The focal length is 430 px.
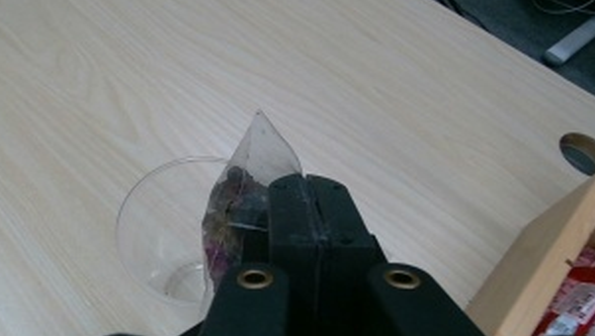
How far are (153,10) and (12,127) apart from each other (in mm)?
169

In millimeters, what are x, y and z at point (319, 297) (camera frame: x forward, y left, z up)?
(81, -4, -25)

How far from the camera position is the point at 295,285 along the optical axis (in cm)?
8.1

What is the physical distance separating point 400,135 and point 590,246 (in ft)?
0.48

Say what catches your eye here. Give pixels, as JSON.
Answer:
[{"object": "clear sachet", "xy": [244, 190]}, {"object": "plastic cup", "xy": [163, 242]}]

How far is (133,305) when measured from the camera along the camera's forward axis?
0.792 ft

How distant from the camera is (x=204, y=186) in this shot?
0.699 feet

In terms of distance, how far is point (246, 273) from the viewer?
74mm

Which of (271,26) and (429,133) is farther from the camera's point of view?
(271,26)

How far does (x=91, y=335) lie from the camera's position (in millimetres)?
228

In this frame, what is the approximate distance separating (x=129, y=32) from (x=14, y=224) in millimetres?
198

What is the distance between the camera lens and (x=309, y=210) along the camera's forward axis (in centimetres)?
9.5

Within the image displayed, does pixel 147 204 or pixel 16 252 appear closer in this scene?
pixel 147 204

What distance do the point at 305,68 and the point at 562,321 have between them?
267 mm

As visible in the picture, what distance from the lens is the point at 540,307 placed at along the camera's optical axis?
20.4cm

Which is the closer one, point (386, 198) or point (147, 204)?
point (147, 204)

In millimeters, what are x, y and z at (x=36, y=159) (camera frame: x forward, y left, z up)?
(285, 181, 6)

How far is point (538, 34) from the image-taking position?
5.520ft
